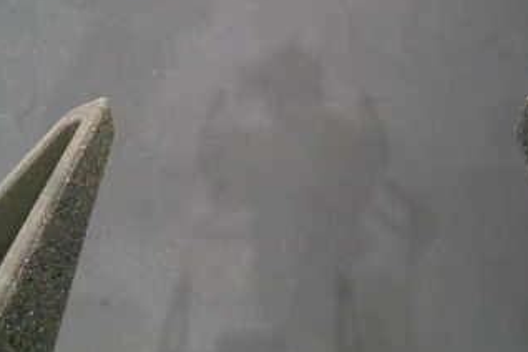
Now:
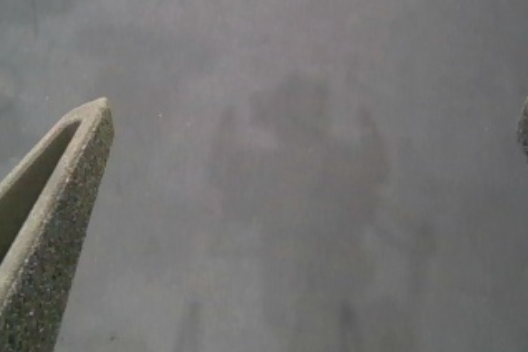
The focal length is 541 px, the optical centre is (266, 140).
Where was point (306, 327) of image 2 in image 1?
[304, 294]
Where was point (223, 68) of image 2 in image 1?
[221, 24]
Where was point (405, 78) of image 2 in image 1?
[412, 39]
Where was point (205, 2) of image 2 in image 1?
out of view
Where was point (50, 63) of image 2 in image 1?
[37, 15]
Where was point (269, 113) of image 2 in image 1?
[269, 72]
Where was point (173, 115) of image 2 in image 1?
[168, 72]
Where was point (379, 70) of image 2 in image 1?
[384, 29]
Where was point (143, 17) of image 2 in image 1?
out of view
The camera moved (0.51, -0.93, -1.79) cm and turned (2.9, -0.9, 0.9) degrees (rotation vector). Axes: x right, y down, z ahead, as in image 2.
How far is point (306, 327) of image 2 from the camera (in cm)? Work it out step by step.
In image 1: (304, 294)
Lens distortion: small
Without the rotation = (304, 294) rotated by (-2.9, 0.9, -0.9) degrees = (316, 324)
Shift in x = 316 - 306 = 10 px
Pixels from centre = 316 - 266 = 50 px
Depth = (focal length * move right - pixels from centre * move ahead) / shift = (541 * 0.51 - 50 * (-1.79)) / 10 = (275.91 - (-89.5)) / 10 = 365.41 / 10 = 36.5 cm
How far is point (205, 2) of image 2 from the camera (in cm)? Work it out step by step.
In image 1: out of view, so can't triangulate
Estimated depth ~ 44.2 cm
